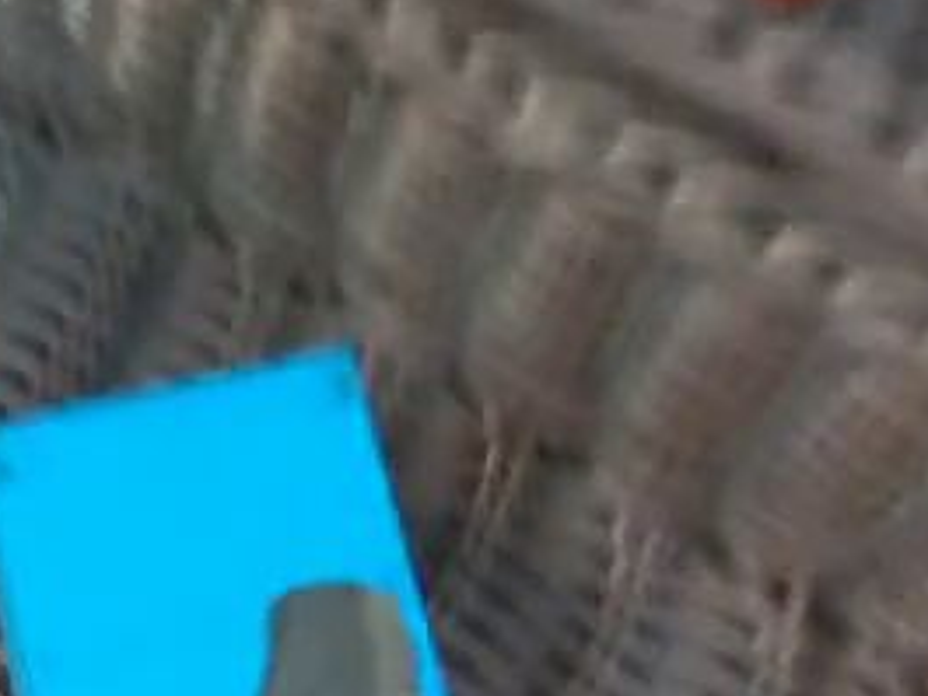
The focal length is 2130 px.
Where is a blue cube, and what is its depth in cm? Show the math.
Pixel: (155, 519)
Opposite edges: (4, 635), (402, 536)
Apparent size = sqrt((402 - 4)^2 + (635 - 536)^2) = 410 px
Physical size ≈ 5.1 cm
Depth = focal length * physical size / apparent size = 2130 * 5.1 / 410 = 26.5 cm
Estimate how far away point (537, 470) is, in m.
0.33
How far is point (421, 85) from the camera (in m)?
0.29
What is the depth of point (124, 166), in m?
0.33
